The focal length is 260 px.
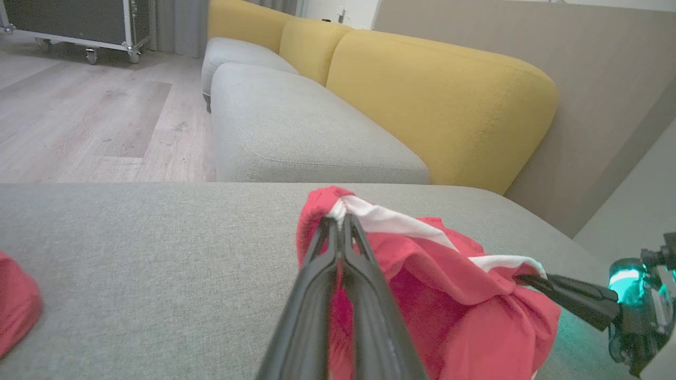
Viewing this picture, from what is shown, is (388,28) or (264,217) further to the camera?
(388,28)

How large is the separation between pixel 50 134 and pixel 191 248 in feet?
4.205

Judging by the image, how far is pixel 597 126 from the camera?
0.715m

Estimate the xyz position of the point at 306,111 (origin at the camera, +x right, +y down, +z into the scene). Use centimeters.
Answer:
(-9.6, -27.7, 78.9)

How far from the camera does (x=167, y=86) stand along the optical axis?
1.789m

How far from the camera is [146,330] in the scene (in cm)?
16.7

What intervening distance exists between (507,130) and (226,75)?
3.504 feet

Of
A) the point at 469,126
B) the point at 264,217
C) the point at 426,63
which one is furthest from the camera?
the point at 426,63

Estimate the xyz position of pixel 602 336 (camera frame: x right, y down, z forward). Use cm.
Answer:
(31.5, 16.1, 28.7)

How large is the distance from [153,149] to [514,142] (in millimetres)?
1358

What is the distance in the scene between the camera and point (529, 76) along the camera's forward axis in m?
0.672

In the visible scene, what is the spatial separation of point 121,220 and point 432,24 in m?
1.526

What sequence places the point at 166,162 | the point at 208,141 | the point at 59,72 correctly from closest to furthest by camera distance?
the point at 166,162 → the point at 208,141 → the point at 59,72

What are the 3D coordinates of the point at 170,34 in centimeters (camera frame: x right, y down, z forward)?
(-180.5, -180.7, 269.6)

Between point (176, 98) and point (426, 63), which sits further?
point (176, 98)

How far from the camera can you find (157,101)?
1.528m

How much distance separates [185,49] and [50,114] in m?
2.222

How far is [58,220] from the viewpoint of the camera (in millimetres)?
223

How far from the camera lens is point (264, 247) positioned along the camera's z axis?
0.257 m

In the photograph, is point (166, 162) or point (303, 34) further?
point (303, 34)

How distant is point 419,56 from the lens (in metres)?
0.922

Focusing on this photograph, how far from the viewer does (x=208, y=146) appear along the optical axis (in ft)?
4.086

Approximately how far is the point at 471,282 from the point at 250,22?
2786 millimetres
